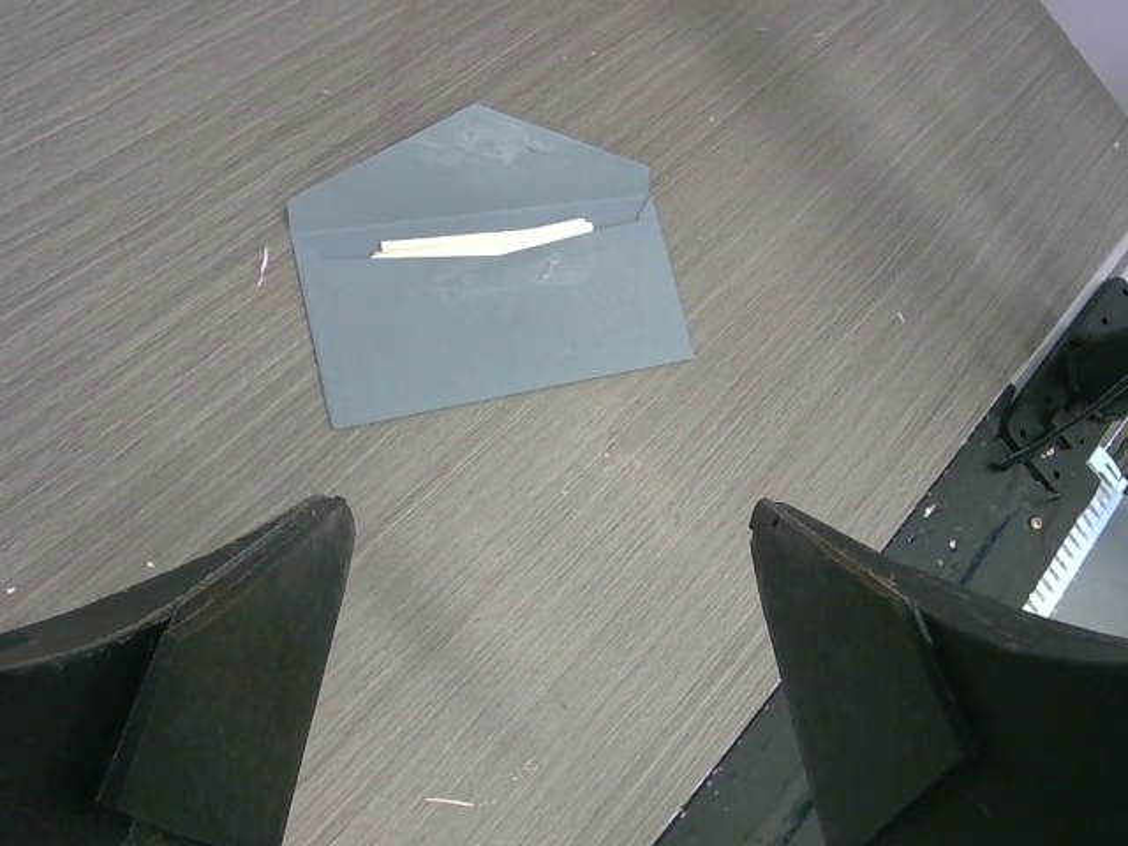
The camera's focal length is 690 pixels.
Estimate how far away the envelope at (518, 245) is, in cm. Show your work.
True size ≈ 22.0 cm
Edge pixels: (302, 289), (656, 218)
Apparent size = √((656 − 302)² + (289 − 218)²) = 361 px
Depth = focal length × true size / apparent size = 690 × 22.0 / 361 = 42.0 cm
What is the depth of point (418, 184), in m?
0.399
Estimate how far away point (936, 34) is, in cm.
56.0
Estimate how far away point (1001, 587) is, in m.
0.473
